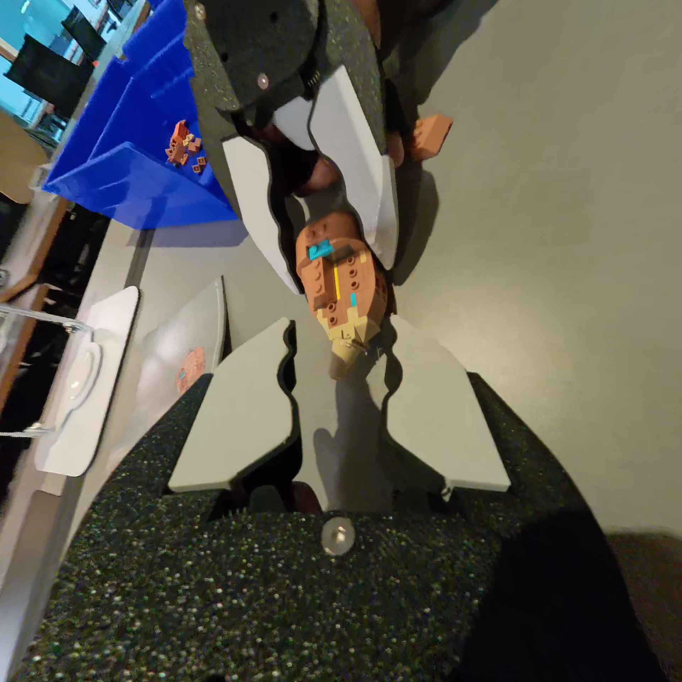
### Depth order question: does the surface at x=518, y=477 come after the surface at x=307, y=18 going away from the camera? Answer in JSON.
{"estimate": false}

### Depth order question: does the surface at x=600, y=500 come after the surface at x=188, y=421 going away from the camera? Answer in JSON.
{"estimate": true}

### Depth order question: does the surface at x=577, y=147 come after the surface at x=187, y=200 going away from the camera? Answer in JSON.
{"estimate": false}

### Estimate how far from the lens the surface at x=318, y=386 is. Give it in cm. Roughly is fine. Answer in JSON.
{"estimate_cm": 18}

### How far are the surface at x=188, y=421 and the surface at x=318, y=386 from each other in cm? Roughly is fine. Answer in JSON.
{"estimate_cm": 11}

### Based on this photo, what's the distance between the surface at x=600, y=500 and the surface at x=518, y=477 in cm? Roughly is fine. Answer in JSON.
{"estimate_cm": 7}

